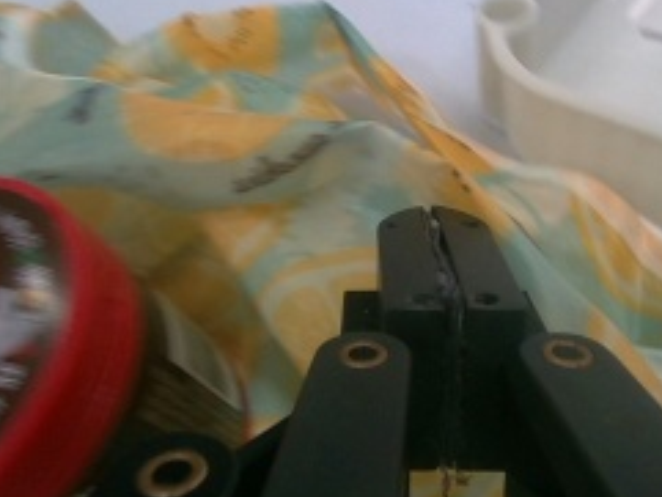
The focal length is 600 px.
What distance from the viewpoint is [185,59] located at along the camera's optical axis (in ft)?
0.635

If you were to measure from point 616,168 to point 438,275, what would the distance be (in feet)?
0.264

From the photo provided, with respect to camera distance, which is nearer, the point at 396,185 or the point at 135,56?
the point at 396,185

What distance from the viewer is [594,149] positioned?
14.1 cm

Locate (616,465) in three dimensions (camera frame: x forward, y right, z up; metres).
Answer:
(0.053, 0.026, -0.020)

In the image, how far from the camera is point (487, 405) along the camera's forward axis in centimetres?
7.8

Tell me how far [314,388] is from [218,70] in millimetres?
143

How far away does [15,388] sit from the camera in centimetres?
8.6

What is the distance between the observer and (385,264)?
9.0 centimetres

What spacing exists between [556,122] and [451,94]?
5.7 centimetres

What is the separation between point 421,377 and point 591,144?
9.0cm

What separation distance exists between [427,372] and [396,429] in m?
0.021

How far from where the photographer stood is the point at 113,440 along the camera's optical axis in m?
0.098

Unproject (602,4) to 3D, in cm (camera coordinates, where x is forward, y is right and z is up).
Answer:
(19.5, 9.4, 8.4)

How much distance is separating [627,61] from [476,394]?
150mm

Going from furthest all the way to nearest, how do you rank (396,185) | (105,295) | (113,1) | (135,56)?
(113,1) > (135,56) > (396,185) > (105,295)

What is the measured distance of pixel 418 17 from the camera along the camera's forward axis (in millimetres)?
218

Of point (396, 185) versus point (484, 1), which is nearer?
point (396, 185)

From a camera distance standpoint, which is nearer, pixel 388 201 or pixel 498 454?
pixel 498 454

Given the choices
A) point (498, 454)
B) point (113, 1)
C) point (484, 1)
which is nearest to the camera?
point (498, 454)

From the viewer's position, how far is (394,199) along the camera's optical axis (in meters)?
0.124

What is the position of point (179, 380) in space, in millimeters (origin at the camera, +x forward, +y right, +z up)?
(110, -27, -24)

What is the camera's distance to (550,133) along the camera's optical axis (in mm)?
147
